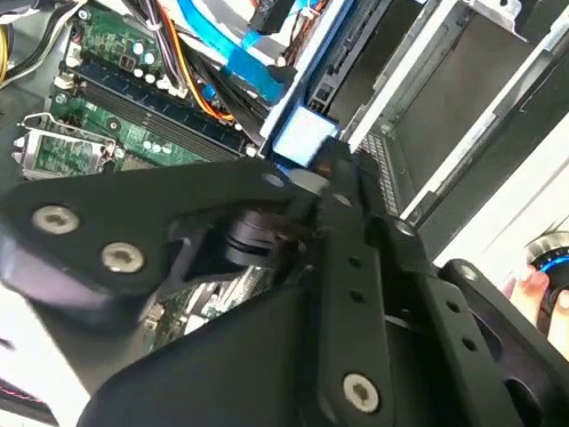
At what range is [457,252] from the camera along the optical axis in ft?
1.420

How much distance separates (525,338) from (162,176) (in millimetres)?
86

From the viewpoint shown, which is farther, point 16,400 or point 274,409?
point 16,400

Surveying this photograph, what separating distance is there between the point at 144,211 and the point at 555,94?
16.7 cm

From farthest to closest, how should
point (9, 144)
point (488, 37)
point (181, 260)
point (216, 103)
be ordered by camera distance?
1. point (9, 144)
2. point (216, 103)
3. point (488, 37)
4. point (181, 260)

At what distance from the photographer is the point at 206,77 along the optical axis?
0.952 feet

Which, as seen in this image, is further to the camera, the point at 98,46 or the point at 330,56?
the point at 98,46

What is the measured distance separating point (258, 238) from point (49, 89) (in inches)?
13.19

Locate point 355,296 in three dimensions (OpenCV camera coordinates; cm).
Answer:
(1.3, 1.5, 8.3)

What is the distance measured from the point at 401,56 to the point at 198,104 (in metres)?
0.161

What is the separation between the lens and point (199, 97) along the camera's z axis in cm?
30.6

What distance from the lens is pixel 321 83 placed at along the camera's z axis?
7.88 inches

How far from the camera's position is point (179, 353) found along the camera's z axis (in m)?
0.066

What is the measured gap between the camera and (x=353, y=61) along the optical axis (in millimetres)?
193

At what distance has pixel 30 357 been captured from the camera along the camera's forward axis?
0.069 meters

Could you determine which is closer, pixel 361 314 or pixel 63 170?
pixel 361 314

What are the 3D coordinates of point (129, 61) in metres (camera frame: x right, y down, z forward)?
(-0.113, -0.112, 0.335)

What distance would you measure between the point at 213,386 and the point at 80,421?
0.016 m

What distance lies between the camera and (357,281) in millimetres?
85

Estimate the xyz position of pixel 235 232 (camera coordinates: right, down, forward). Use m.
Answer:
(-0.011, 0.004, 0.106)

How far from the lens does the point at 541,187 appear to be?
0.389 metres

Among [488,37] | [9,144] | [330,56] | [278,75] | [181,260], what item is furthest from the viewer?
[9,144]
